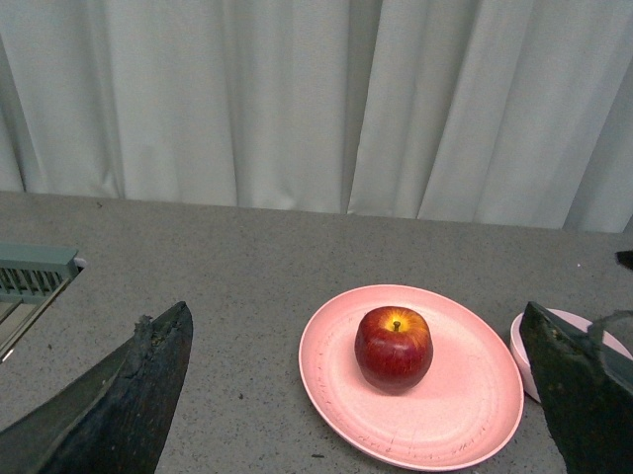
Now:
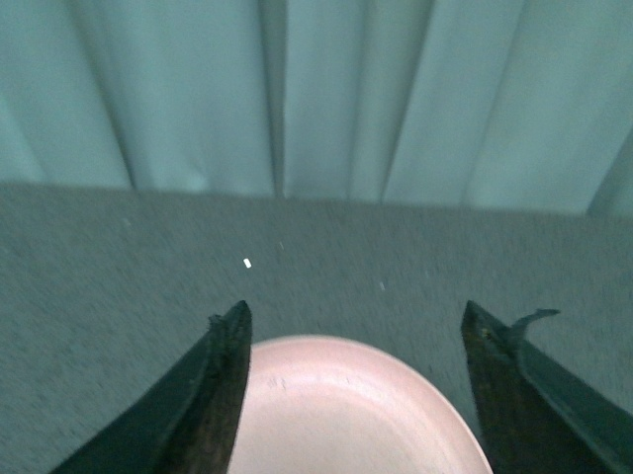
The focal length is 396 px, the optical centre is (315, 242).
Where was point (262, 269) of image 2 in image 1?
[343, 255]
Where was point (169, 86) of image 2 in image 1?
[280, 136]
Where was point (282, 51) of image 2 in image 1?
[357, 115]
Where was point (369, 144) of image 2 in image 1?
[410, 176]
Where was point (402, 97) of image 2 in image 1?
[433, 145]
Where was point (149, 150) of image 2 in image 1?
[256, 179]
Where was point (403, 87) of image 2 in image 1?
[434, 138]
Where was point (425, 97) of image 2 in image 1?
[450, 144]
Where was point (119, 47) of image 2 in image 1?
[250, 112]
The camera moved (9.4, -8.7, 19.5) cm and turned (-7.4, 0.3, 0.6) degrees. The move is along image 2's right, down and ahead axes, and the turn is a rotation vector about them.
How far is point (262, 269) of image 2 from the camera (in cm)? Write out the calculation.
In image 1: (343, 255)
Lens distortion: small
With the camera's turn undone = (343, 255) rotated by (7.4, -0.3, -0.6) degrees = (341, 203)
Shift in x = 341 - 262 = 79 px
Pixels from centre = 341 - 315 = 26 px
Depth = (focal length * move right - pixels from centre * move ahead) / shift = (396 * 9.4 - 26 * 19.5) / 79 = (3722.4 - 507) / 79 = 3215.4 / 79 = 40.7 cm
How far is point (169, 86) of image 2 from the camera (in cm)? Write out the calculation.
In image 1: (280, 136)
Lens distortion: small
With the camera's turn undone = (280, 136) rotated by (7.4, -0.3, -0.6) degrees = (275, 79)
Shift in x = 275 - 169 = 106 px
Pixels from centre = 275 - 315 = -40 px
Depth = (focal length * move right - pixels from centre * move ahead) / shift = (396 * 9.4 - (-40) * 19.5) / 106 = (3722.4 - (-780)) / 106 = 4502.4 / 106 = 42.5 cm
